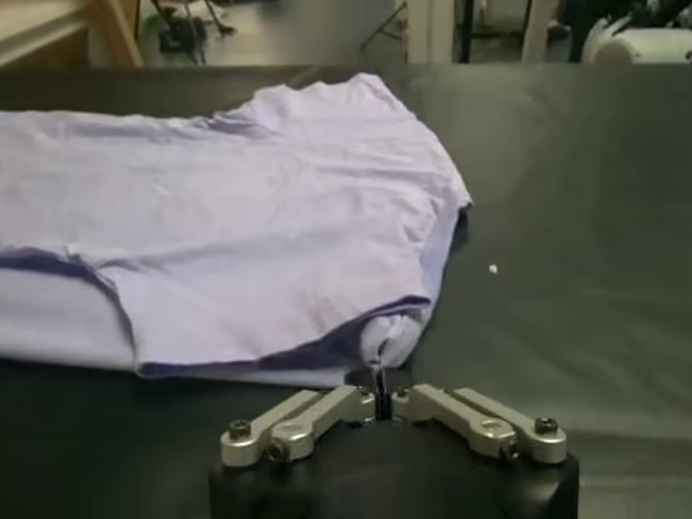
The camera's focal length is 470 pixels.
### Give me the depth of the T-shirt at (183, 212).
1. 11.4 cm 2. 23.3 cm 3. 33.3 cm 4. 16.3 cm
3

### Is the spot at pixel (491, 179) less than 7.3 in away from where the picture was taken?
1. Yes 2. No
2

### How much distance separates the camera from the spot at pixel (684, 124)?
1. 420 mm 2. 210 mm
1

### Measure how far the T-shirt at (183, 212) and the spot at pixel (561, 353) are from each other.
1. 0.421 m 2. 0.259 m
2

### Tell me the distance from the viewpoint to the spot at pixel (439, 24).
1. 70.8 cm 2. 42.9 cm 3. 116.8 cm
3

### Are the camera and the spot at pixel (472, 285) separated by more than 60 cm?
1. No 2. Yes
1

